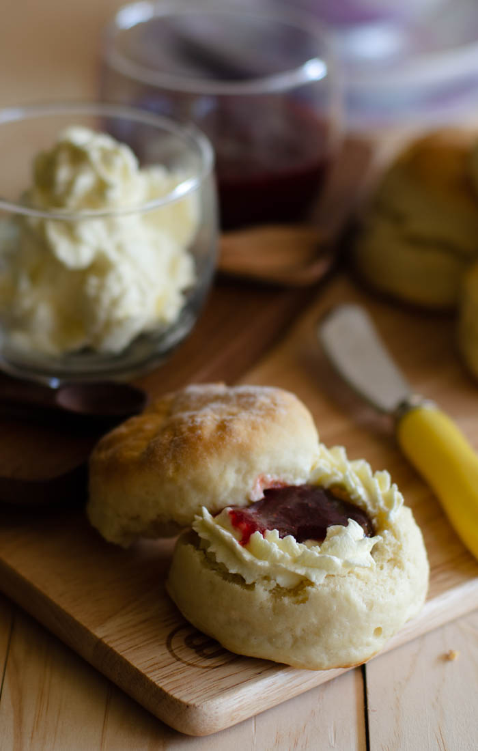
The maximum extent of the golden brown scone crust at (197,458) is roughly 6.0 cm.
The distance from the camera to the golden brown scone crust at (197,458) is 31.8 cm.
